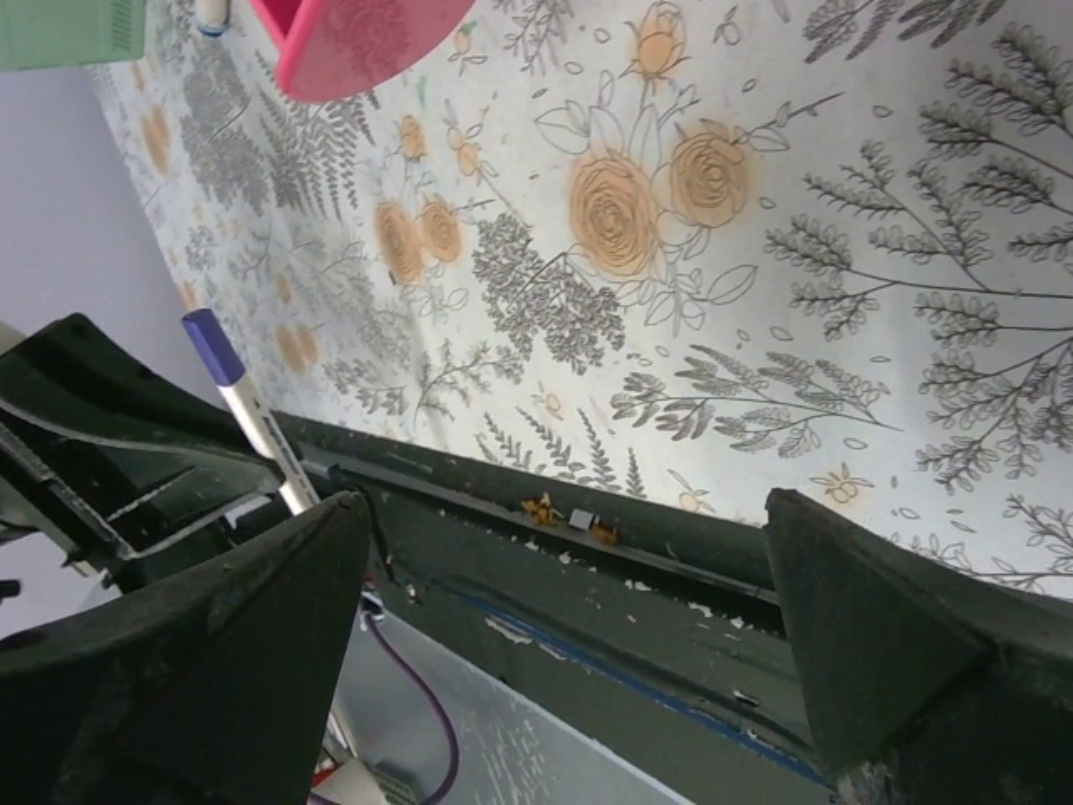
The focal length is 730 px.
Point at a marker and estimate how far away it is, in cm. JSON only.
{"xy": [253, 418], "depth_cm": 30.4}
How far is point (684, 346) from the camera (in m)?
0.236
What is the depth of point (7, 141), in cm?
67.9
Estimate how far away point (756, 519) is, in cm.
24.2
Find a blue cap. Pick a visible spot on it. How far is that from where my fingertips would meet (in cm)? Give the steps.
Where the fingertips would meet: pixel (566, 500), depth ≈ 14.9 cm
Blue cap: pixel (200, 322), depth ≈ 28.1 cm
Ahead = object depth - fingertip depth = 28.1 - 14.9 = 13.2 cm
Right of the fingertips ≈ -14.3 cm
Down from the fingertips ≈ -5.3 cm
Total distance = √(ahead² + right² + down²) = √(13.2² + (-14.3)² + (-5.3)²) = 20.2 cm
